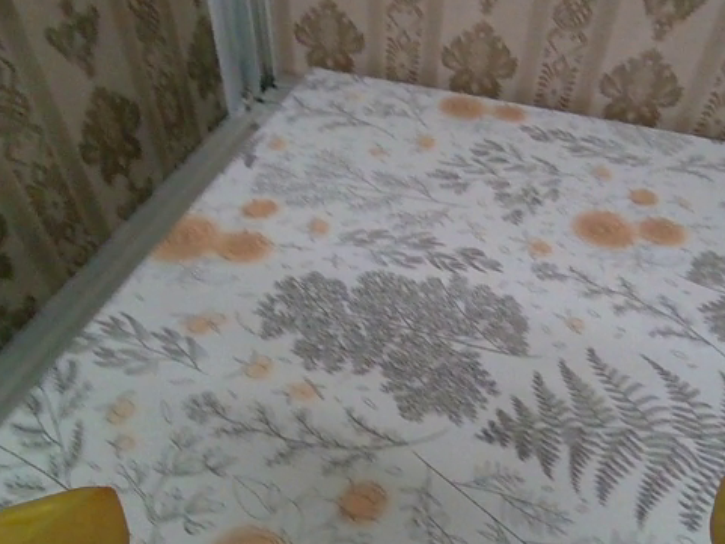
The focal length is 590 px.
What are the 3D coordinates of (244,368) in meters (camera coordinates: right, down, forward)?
(-0.062, 0.052, 0.316)

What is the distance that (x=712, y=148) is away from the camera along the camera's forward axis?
47.0cm

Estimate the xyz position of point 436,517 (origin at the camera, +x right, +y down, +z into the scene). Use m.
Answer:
(0.033, 0.109, 0.255)

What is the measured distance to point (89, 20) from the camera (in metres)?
0.408

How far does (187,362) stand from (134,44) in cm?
26.7

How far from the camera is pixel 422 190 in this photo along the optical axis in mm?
429

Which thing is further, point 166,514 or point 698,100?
point 698,100

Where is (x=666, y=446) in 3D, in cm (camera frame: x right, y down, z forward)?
(15.1, 8.7, 27.6)

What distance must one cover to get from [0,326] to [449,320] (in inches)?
11.21

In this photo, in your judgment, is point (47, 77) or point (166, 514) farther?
point (47, 77)

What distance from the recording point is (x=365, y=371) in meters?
0.314

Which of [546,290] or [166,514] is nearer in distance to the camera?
[166,514]

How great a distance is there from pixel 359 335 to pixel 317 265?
6.3 cm

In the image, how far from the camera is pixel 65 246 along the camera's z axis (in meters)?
0.427

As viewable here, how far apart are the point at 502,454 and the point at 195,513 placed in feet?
0.471

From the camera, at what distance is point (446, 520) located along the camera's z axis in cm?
25.4

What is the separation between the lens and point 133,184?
483mm

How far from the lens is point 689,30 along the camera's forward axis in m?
0.451

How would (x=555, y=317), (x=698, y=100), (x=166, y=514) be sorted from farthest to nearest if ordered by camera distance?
(x=698, y=100)
(x=555, y=317)
(x=166, y=514)

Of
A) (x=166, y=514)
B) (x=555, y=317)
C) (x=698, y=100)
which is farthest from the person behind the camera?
(x=698, y=100)

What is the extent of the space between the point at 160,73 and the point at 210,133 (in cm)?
8.8

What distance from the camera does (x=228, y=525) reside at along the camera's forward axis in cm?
25.6

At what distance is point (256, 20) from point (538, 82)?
264 millimetres
